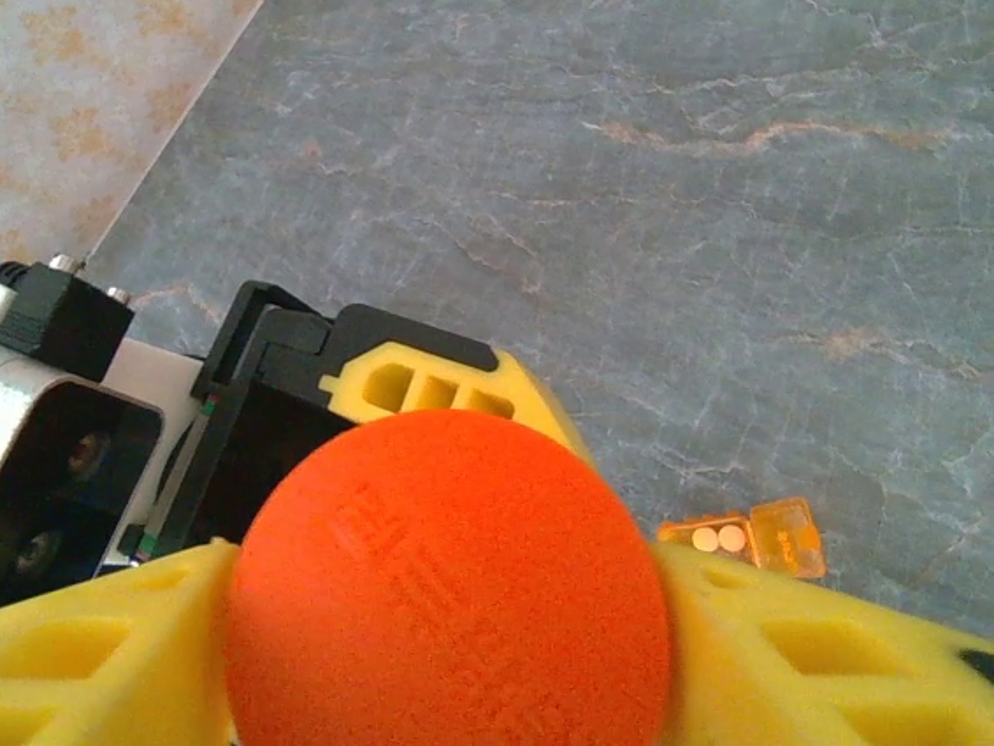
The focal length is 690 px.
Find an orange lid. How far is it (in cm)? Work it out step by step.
Pixel: (445, 583)
Edges: (234, 578), (657, 578)
Size in pixels = 657 − 234 = 423 px
True size ≈ 4.7 cm
Depth = focal length × true size ÷ size in pixels = 690 × 4.7 ÷ 423 = 7.7 cm
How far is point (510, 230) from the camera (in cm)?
41.1
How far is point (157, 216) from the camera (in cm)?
61.0
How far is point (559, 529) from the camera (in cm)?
7.7
